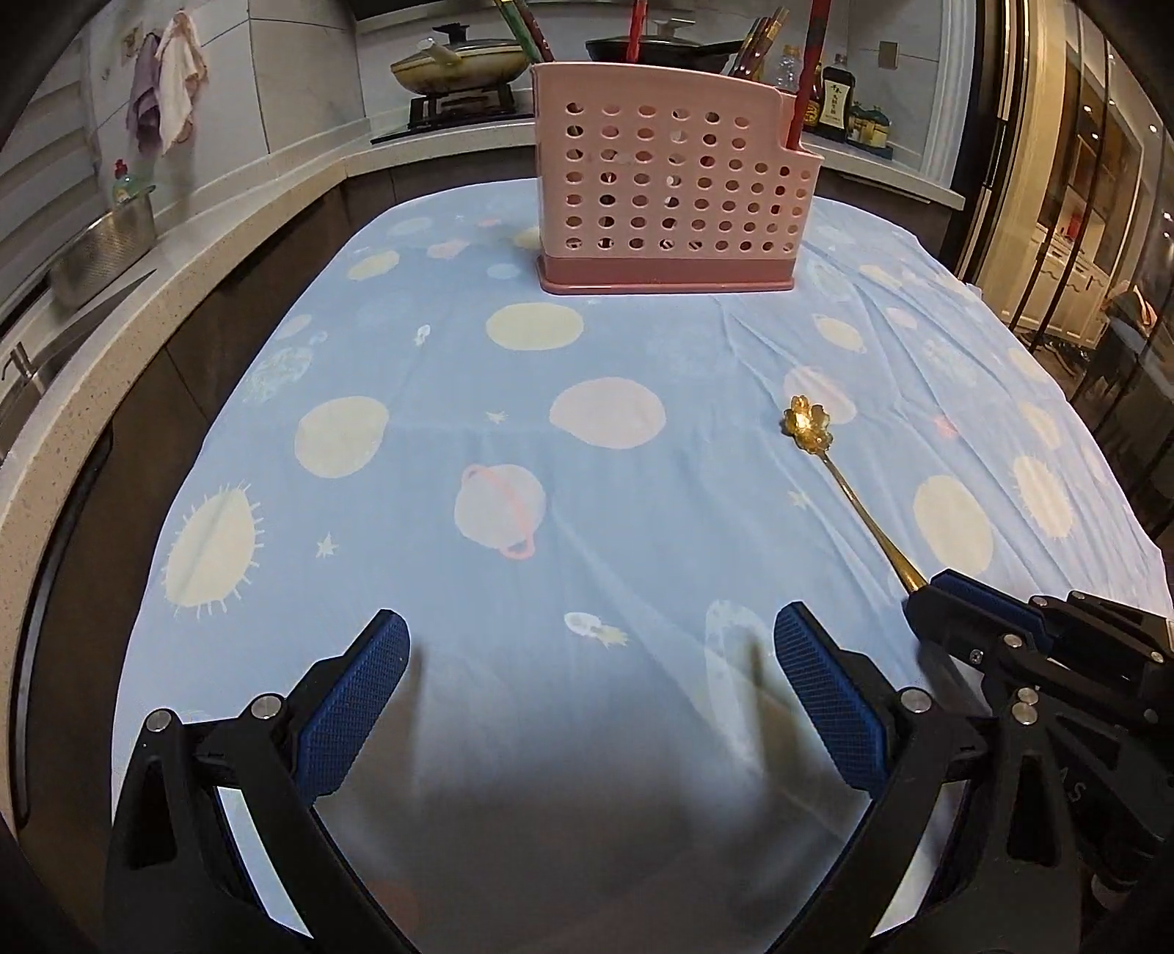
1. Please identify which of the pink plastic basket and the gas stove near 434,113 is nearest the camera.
The pink plastic basket
